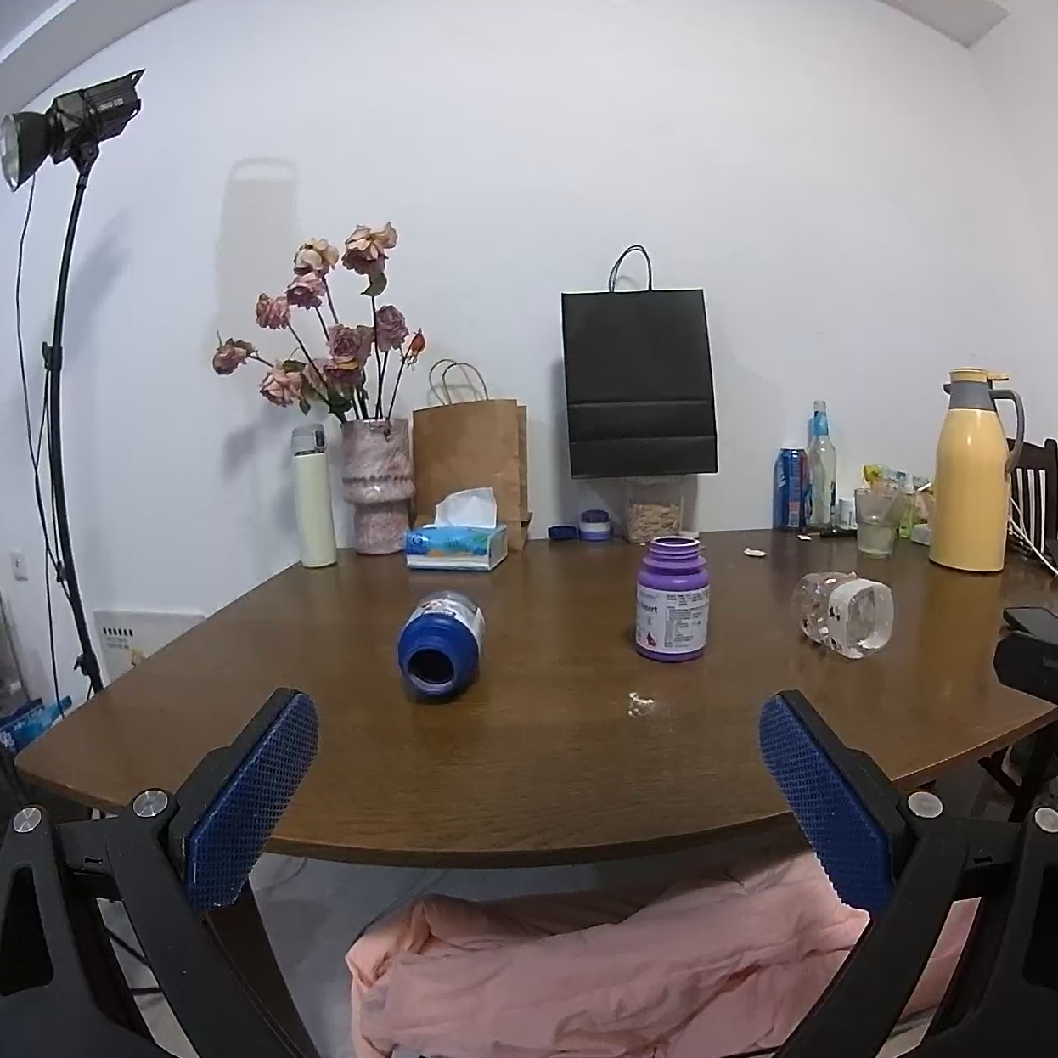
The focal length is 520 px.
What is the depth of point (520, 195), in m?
0.870
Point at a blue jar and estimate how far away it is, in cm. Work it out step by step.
Position in the image: (441, 648)
Opposite edges: (398, 640), (482, 653)
Apparent size = sqrt((482 - 398)^2 + (653 - 640)^2) = 85 px
Actual size ≈ 6.2 cm
Distance = focal length * actual size / apparent size = 520 * 6.2 / 85 = 37.9 cm
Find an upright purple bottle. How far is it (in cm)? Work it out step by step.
Position in the image: (672, 610)
Opposite edges: (670, 662), (674, 535)
Apparent size = sqrt((674 - 670)^2 + (662 - 535)^2) = 127 px
Actual size ≈ 10.6 cm
Distance = focal length * actual size / apparent size = 520 * 10.6 / 127 = 43.4 cm
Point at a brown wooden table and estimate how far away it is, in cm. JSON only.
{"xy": [541, 765], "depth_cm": 29.1}
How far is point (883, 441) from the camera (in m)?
0.976
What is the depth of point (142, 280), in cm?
86.5
